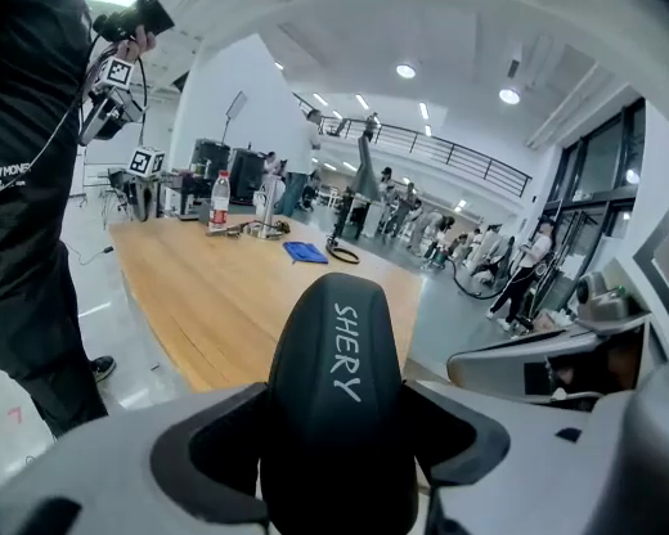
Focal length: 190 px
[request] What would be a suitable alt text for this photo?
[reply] A wide-angle view from a robot gripper facing a wooden table in a busy, bright workspace with people in the background.
[request] Hey, which is nearer the camera, the point at (x=340, y=407) or the wooden table at (x=245, y=301)?
[reply] The point at (x=340, y=407).
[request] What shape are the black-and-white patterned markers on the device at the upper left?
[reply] Square
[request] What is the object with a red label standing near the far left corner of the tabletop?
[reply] It is a clear plastic bottle with a red label and a red cap.
